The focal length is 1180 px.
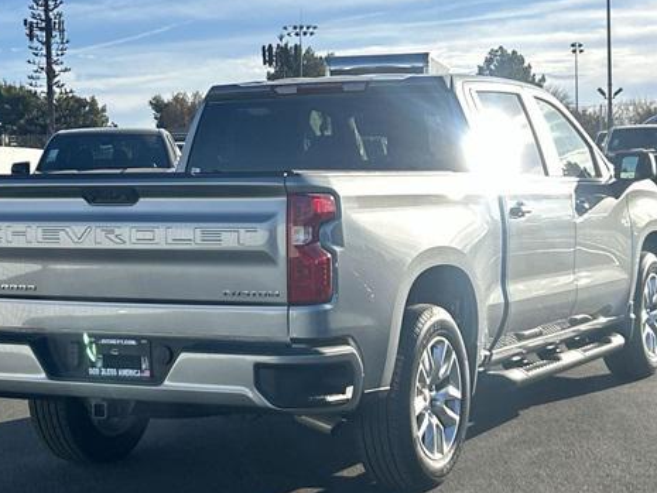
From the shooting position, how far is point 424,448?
5529 millimetres

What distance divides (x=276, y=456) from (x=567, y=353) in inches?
79.3

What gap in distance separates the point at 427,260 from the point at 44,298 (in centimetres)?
176

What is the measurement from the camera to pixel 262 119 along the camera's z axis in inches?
281

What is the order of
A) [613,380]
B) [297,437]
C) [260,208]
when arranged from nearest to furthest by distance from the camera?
[260,208] < [297,437] < [613,380]

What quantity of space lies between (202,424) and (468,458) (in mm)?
1766

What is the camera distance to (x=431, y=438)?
5628 millimetres

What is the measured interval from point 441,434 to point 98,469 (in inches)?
71.0

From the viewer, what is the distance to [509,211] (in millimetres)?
6409

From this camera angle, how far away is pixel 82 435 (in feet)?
19.8

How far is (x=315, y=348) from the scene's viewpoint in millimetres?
4798

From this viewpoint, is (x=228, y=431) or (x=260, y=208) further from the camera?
(x=228, y=431)

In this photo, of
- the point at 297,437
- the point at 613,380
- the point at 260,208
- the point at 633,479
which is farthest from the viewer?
the point at 613,380

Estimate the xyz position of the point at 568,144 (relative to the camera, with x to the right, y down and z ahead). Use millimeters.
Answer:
(1577, -668, 7817)

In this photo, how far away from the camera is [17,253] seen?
17.3 feet

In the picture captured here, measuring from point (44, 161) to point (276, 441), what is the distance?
32.1ft

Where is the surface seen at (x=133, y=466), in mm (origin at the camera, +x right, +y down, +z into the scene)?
(-1028, 1162, 6195)

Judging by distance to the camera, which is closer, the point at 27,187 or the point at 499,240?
the point at 27,187

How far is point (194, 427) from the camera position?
708cm

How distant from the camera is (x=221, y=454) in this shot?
639 centimetres

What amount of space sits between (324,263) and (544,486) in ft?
5.64

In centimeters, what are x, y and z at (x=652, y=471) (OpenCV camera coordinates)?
(160, 111, 588)

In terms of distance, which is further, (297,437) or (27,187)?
(297,437)
